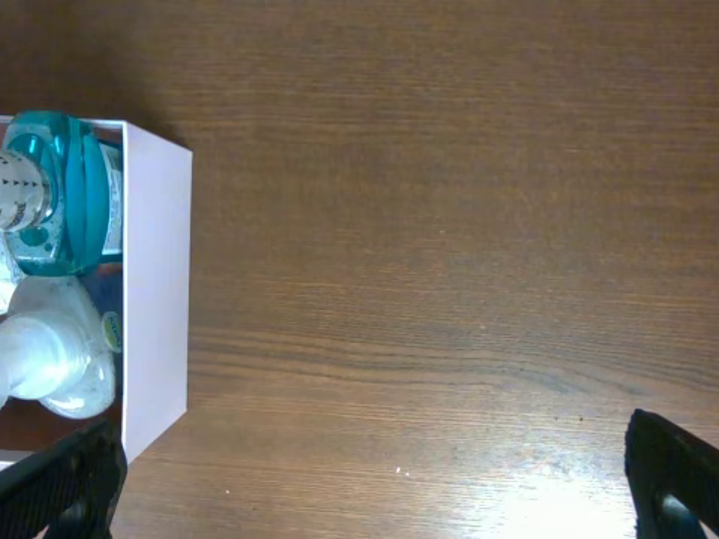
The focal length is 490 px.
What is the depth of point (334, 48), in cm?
33.7
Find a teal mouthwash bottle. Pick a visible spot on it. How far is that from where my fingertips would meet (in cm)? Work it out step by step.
Where the fingertips would meet: pixel (355, 446), depth ≈ 9.5 cm
Teal mouthwash bottle: pixel (33, 187), depth ≈ 20.0 cm
Ahead = object depth − fingertip depth = 20.0 − 9.5 = 10.5 cm
Right of the fingertips ≈ -13.4 cm
Down from the fingertips ≈ -6.8 cm
Distance = √(ahead² + right² + down²) = √(10.5² + (-13.4)² + (-6.8)²) = 18.3 cm
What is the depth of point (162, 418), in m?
0.313
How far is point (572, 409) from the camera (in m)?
0.348
